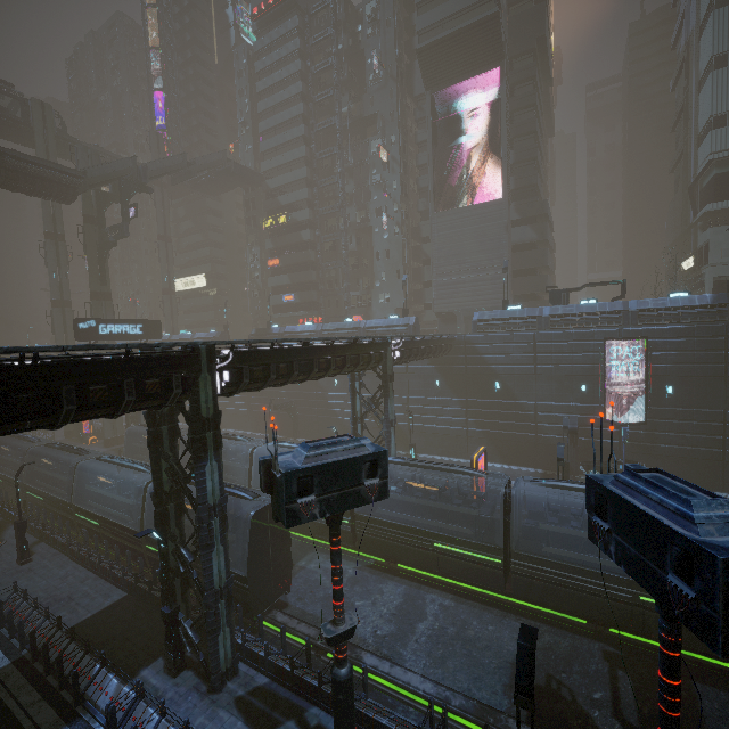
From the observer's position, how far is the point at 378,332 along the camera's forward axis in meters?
39.2

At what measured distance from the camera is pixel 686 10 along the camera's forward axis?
47062 millimetres

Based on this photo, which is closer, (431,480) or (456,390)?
(431,480)

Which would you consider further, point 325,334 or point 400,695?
point 325,334

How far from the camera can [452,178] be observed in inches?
2478

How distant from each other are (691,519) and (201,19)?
318 ft

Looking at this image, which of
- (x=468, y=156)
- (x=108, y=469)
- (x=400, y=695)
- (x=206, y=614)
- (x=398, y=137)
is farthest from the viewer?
(x=468, y=156)

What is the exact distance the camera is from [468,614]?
17078mm

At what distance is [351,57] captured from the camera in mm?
52094

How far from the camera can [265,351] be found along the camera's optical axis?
13.7 meters

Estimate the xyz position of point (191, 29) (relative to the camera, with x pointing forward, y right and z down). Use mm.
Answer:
(66188, -31336, -60913)

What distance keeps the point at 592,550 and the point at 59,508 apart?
107ft

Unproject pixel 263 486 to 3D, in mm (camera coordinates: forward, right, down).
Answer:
(8273, -2288, 2779)

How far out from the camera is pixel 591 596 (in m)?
15.0

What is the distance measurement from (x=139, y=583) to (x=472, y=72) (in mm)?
55804

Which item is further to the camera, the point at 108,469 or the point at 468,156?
the point at 468,156

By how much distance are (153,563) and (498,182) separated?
6557 cm

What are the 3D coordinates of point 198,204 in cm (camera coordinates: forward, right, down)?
(6912, -3143, -3035)

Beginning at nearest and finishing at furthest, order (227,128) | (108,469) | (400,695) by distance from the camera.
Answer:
1. (400,695)
2. (108,469)
3. (227,128)

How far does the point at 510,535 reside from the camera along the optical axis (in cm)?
1642

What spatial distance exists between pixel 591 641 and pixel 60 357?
21436 mm

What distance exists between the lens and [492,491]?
27.8 m

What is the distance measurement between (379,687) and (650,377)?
89.4ft
